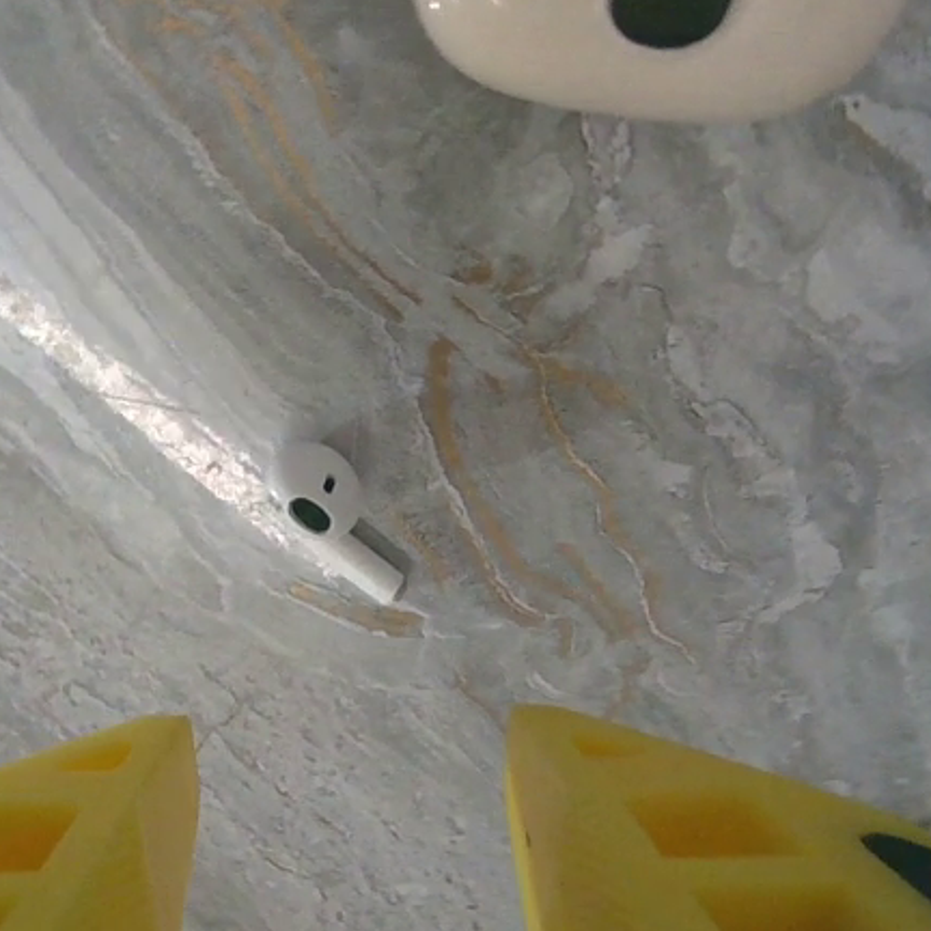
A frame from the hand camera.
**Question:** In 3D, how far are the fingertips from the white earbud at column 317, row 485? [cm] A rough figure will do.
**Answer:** approx. 4 cm

